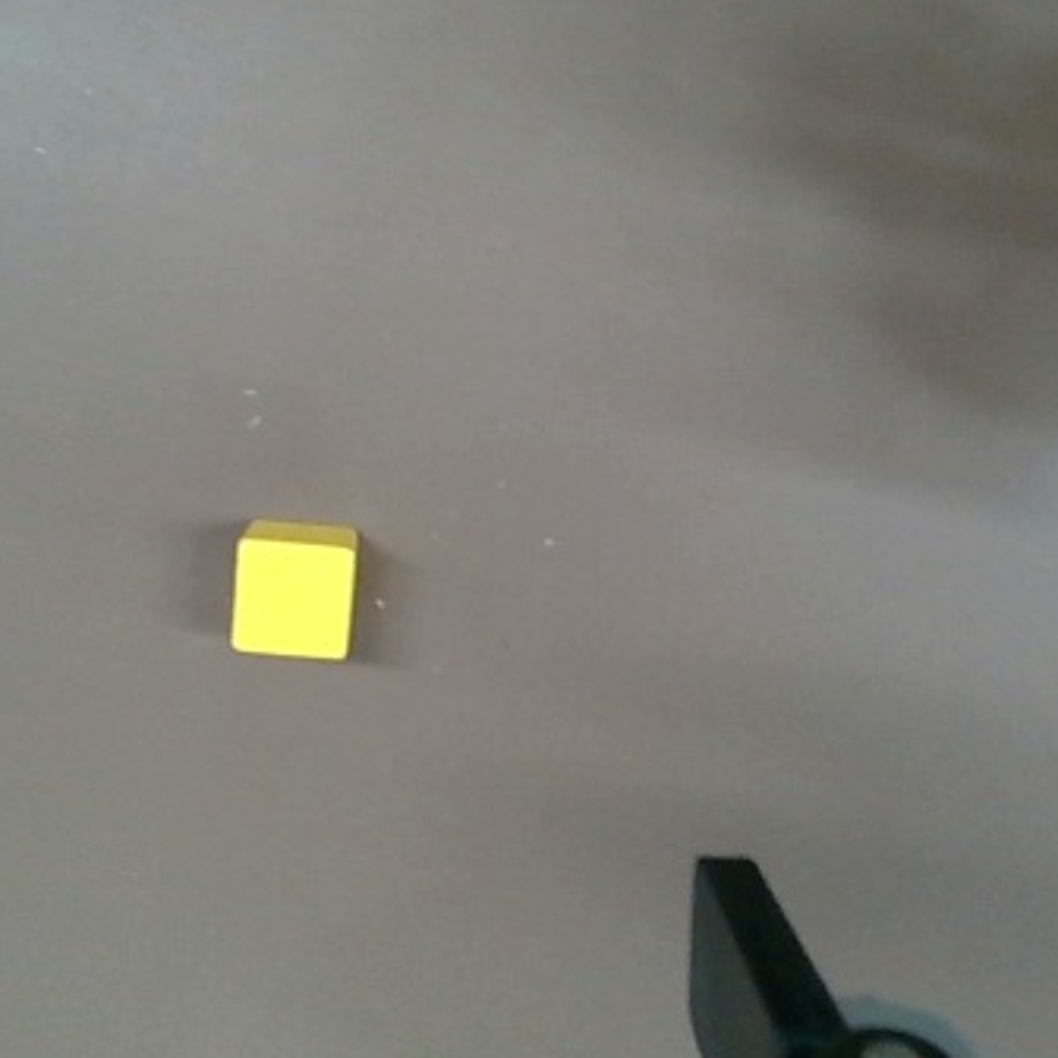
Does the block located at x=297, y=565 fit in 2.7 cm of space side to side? No.
